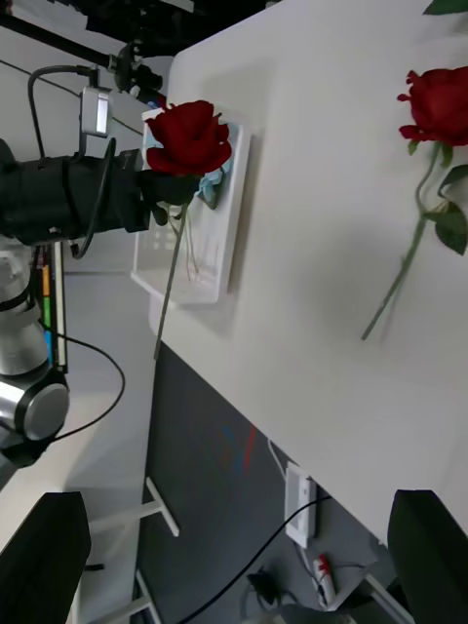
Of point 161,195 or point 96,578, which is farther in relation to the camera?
point 96,578

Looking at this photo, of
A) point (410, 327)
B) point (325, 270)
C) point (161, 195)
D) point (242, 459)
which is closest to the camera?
point (161, 195)

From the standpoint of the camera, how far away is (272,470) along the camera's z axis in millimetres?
1844

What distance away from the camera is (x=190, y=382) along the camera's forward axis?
2508 millimetres

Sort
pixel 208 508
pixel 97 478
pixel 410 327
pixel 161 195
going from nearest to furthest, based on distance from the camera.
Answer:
pixel 161 195, pixel 410 327, pixel 208 508, pixel 97 478

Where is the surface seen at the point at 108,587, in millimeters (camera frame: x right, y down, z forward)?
(-1093, 2489, 3437)

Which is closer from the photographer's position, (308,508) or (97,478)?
(308,508)

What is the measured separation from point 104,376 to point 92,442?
558 mm

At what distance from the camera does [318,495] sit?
157.0 centimetres

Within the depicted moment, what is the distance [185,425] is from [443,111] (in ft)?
8.12

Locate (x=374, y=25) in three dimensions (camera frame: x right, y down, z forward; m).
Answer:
(0.185, -0.365, 0.480)

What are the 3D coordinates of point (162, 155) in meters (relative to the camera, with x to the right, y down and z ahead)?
(-0.068, -0.161, 0.390)

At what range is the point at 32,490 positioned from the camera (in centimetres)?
271.9

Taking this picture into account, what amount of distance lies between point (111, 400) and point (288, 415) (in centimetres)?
239.4

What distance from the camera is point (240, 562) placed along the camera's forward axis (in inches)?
83.81

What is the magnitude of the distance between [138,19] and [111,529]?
3501 mm

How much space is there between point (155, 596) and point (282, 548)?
2123 millimetres

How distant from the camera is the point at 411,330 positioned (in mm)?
459

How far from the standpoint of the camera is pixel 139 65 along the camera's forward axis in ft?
3.49

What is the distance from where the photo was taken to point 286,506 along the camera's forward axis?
1.66m

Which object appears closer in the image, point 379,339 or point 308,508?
point 379,339

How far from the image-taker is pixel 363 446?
52.7 centimetres

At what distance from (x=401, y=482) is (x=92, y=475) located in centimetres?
298.3
